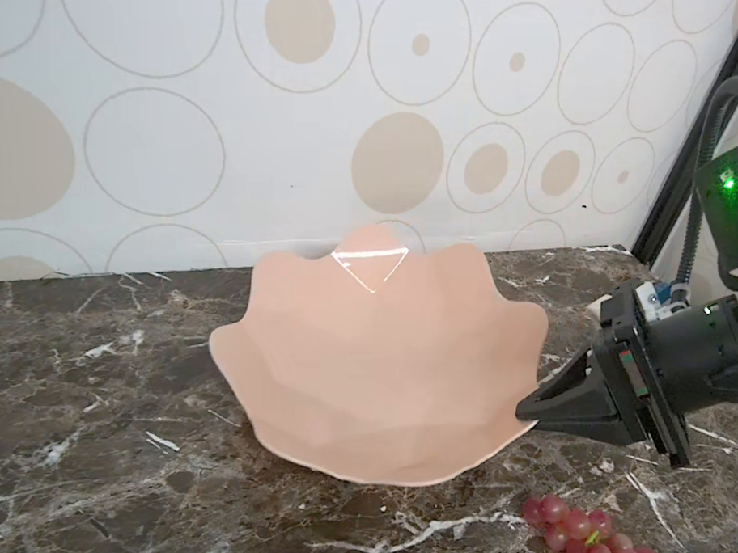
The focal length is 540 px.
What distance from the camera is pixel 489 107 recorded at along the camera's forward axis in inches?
23.58

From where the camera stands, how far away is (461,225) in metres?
0.669

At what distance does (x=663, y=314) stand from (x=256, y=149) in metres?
0.383

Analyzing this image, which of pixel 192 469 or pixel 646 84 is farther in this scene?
pixel 646 84

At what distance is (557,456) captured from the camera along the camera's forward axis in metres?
0.431

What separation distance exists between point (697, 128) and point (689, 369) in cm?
55.0

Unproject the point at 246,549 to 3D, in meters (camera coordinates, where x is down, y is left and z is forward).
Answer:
(0.159, 0.073, 0.340)

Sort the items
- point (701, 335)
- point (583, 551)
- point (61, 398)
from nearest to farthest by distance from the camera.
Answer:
1. point (701, 335)
2. point (583, 551)
3. point (61, 398)

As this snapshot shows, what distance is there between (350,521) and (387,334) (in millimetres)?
146

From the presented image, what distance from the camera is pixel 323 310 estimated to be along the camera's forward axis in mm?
455

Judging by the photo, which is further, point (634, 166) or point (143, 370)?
point (634, 166)

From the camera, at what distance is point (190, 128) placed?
1.696 ft

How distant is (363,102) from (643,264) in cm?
45.1

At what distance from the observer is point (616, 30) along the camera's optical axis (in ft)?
1.955

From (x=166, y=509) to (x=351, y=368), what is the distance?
155mm

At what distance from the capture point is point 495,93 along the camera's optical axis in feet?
1.939

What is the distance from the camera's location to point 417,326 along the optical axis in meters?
0.454

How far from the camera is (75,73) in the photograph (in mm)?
472

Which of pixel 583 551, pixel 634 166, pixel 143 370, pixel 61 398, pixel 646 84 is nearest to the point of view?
pixel 583 551

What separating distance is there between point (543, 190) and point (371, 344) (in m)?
0.357

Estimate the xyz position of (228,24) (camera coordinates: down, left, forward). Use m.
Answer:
(-0.182, 0.103, 0.484)

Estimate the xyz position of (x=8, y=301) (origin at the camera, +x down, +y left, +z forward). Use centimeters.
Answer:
(2.3, 27.5, 49.0)

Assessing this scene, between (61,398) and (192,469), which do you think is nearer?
(192,469)
